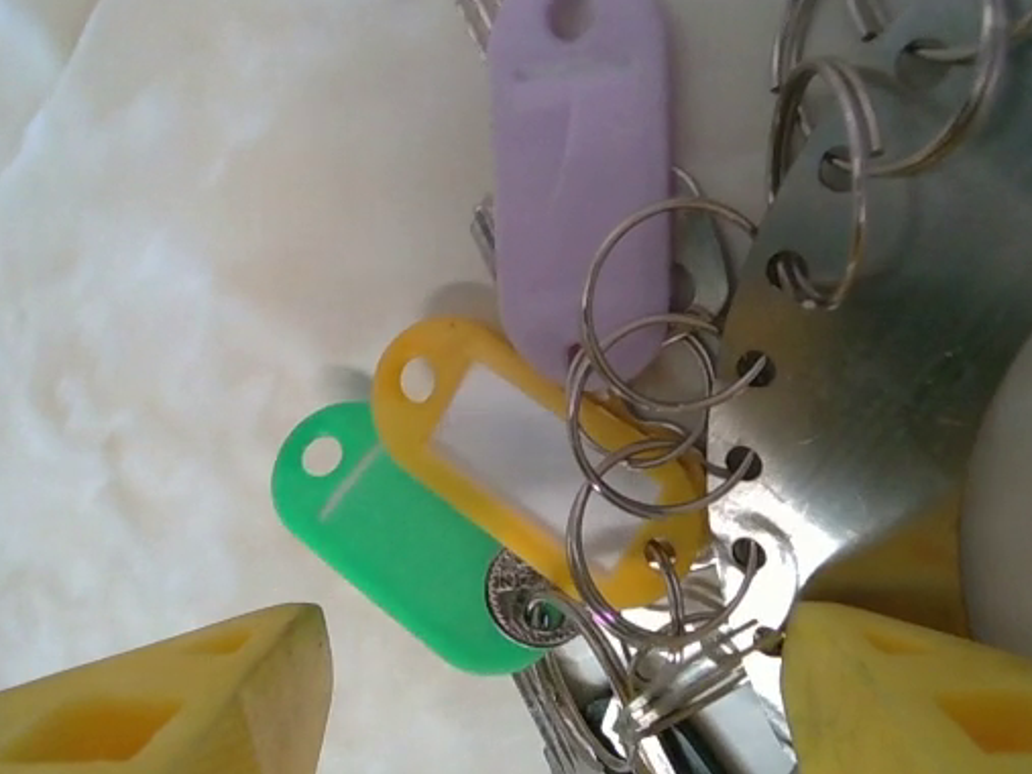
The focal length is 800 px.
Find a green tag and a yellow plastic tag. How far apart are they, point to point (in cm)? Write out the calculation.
Green tag: pixel (393, 538), depth: about 11.1 cm
Yellow plastic tag: pixel (469, 420), depth: about 10.5 cm
Offset across the image: about 2.0 cm
Depth offset = 11.1 - 10.5 = 0.6 cm
Straight-line distance = sqrt(offset across the image^2 + depth offset^2) = sqrt(2.0^2 + 0.6^2) = 2.1 cm
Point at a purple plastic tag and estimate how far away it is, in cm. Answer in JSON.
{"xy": [579, 39], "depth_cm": 9.3}
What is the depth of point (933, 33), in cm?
7.5
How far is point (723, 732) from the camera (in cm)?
10.6
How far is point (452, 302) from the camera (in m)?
0.11
